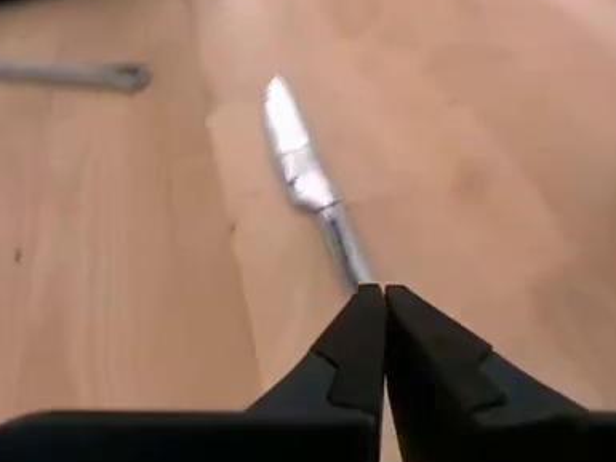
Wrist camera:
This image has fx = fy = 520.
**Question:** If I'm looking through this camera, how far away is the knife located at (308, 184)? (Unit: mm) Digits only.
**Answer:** 255

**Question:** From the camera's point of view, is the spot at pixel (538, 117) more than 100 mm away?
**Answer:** Yes.

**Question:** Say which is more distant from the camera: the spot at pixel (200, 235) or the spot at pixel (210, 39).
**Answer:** spot at pixel (210, 39)

